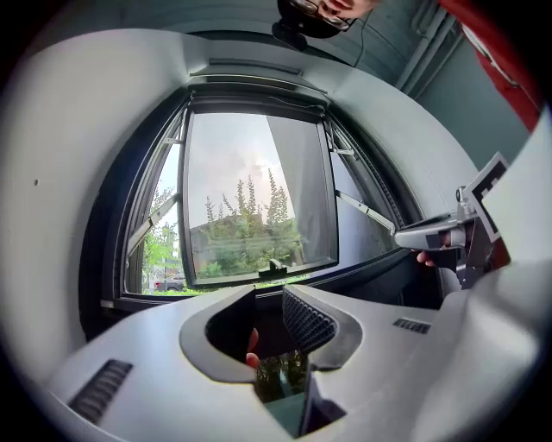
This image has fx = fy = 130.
**Tell me how far into the scene the spot at pixel (277, 120) sits, measured from the camera. Measure in centimeters. Answer in JSON.**
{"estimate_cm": 56.2}

**Tell me how far into the scene the spot at pixel (222, 172) sits, measured from the camera. Measure in centimeters. Answer in JSON.**
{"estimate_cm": 49.2}

**Tell me how far into the scene the spot at pixel (265, 260) sits, measured from the camera. Measure in centimeters. Answer in JSON.**
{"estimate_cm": 53.9}

